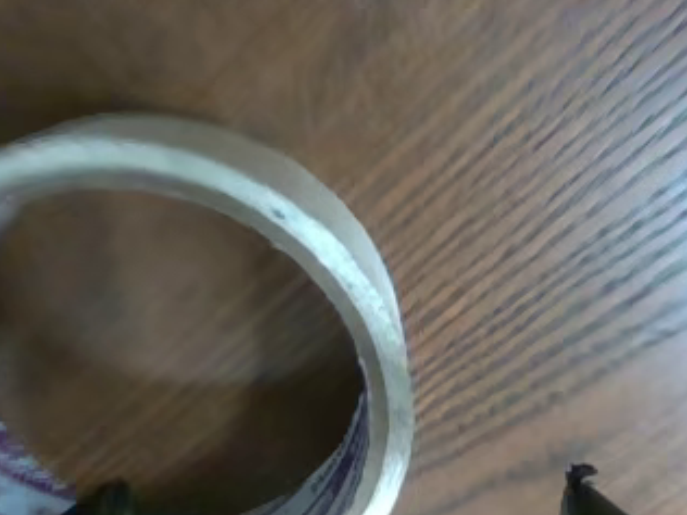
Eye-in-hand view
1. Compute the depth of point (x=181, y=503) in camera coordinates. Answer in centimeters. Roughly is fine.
Approximately 15cm.
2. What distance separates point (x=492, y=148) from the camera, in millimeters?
123mm, roughly.
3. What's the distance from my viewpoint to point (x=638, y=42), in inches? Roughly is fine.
That's 5in.
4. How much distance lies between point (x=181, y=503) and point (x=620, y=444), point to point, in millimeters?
I get 91mm.
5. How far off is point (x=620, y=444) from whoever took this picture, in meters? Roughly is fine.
Looks like 0.14m.
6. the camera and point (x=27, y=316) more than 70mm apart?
yes
